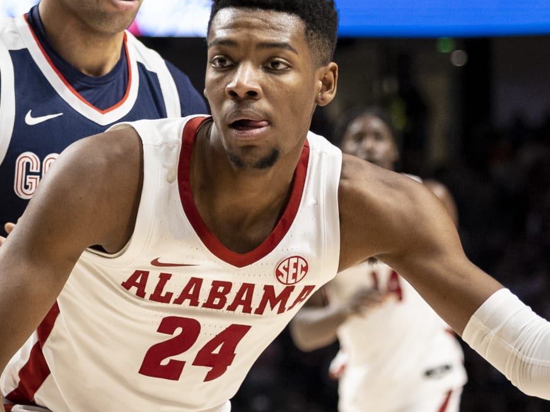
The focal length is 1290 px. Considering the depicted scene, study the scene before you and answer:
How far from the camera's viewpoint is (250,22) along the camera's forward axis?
9.57ft

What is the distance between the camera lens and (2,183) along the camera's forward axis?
3169mm

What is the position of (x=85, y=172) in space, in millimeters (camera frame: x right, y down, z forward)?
(-406, -71, 2761)

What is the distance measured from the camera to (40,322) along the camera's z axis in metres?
2.79

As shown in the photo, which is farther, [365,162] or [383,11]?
[383,11]

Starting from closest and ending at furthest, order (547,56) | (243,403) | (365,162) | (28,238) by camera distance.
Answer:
1. (28,238)
2. (365,162)
3. (243,403)
4. (547,56)

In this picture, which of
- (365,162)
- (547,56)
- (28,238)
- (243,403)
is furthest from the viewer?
(547,56)

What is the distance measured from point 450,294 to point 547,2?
14.3m

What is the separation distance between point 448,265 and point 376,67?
52.9ft

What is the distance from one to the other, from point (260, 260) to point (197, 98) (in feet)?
2.69

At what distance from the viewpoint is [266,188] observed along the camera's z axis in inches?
118

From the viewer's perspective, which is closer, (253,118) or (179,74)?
(253,118)

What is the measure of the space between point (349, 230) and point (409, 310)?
3.10 metres

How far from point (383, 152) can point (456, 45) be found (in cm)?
1389

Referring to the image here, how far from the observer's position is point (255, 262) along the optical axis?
296 cm

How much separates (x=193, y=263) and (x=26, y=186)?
1.77 feet

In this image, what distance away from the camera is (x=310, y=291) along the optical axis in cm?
310

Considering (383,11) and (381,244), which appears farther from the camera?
(383,11)

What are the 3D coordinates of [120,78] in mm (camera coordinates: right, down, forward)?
(-411, -339, 3430)

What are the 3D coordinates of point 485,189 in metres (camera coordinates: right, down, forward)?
(2.89, -0.23, 17.90)

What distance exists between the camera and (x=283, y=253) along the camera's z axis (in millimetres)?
2983

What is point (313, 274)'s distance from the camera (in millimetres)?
3044

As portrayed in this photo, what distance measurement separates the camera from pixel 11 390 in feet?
10.1
